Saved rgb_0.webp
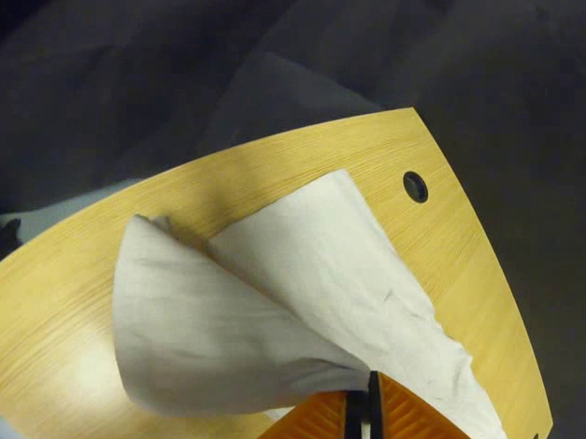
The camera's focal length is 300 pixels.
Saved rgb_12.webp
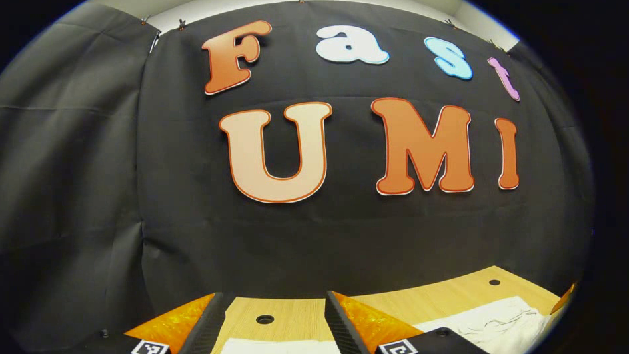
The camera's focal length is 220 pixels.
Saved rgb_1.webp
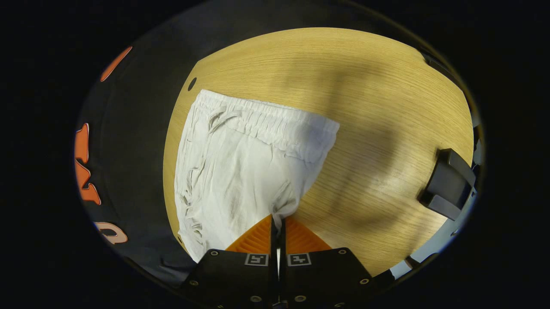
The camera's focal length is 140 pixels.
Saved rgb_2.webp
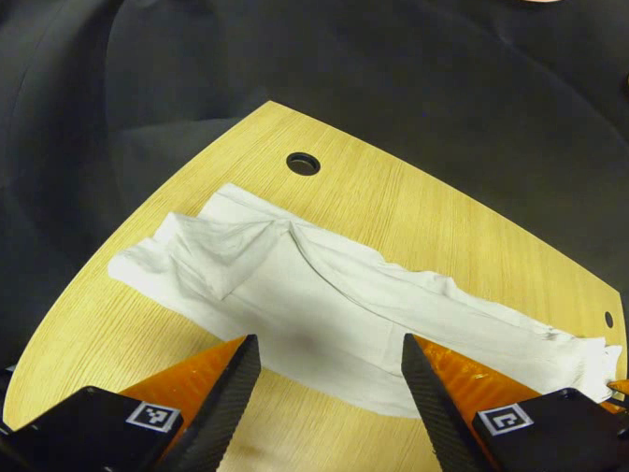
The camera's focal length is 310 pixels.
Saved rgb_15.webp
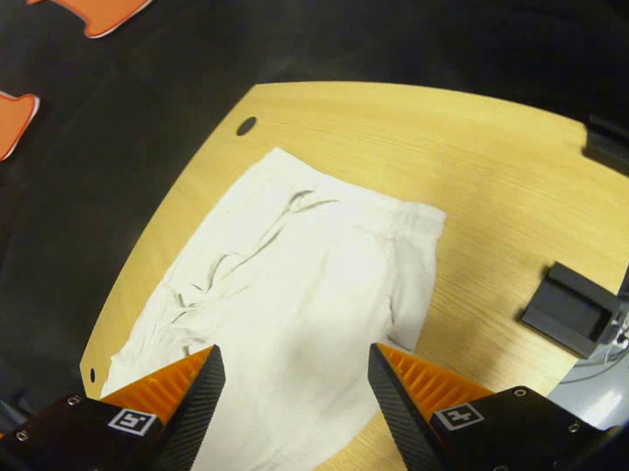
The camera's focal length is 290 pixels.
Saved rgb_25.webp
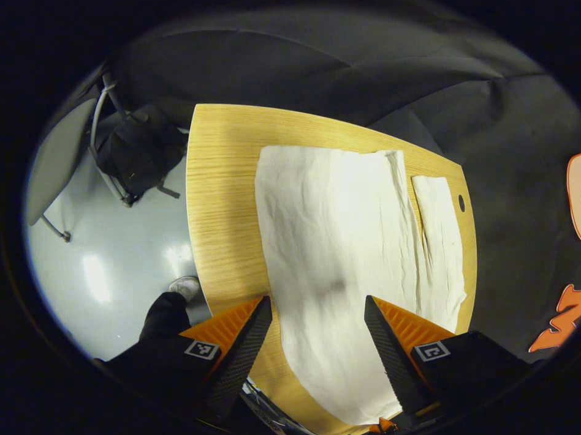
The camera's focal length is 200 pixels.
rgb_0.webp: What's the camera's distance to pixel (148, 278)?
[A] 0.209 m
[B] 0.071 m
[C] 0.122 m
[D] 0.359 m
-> [A] 0.209 m
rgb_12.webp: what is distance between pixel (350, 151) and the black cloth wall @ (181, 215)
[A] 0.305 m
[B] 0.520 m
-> [B] 0.520 m
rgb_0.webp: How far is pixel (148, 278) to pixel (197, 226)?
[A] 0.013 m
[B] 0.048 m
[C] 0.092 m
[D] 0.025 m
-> [C] 0.092 m
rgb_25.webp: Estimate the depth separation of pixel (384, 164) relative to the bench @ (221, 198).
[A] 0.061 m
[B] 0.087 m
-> [B] 0.087 m
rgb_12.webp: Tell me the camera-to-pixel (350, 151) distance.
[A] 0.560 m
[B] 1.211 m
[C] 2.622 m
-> [A] 0.560 m
